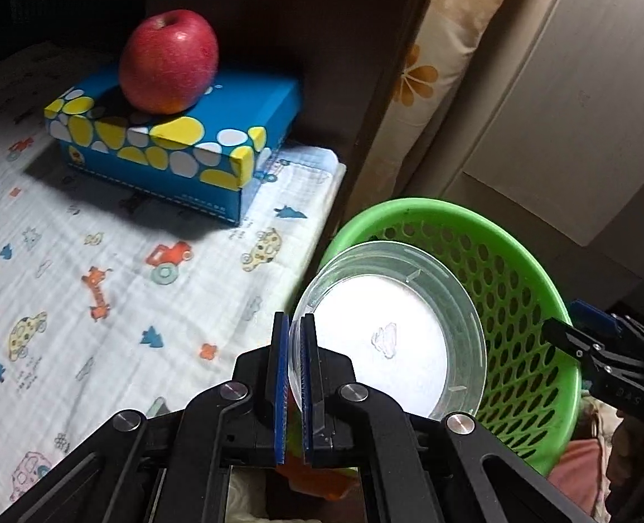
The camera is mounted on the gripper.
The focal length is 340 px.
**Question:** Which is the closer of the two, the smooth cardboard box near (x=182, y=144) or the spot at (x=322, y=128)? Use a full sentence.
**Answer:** Looking at the smooth cardboard box near (x=182, y=144) and the spot at (x=322, y=128), the camera sits closer to the smooth cardboard box near (x=182, y=144).

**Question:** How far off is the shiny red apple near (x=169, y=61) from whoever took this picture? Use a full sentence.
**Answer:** In this image, the depth of the shiny red apple near (x=169, y=61) is roughly 0.200m.

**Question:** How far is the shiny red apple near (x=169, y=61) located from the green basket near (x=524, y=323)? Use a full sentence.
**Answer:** The estimated distance from the green basket near (x=524, y=323) to the shiny red apple near (x=169, y=61) is 0.408m.

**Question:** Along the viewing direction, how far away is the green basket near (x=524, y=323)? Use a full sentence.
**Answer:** The range from the camera to the green basket near (x=524, y=323) is 0.319m.

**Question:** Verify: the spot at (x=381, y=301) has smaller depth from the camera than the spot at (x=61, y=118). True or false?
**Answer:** true

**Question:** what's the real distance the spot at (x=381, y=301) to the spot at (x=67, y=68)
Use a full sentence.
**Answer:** Between the spot at (x=381, y=301) and the spot at (x=67, y=68), the distance is 0.628m.

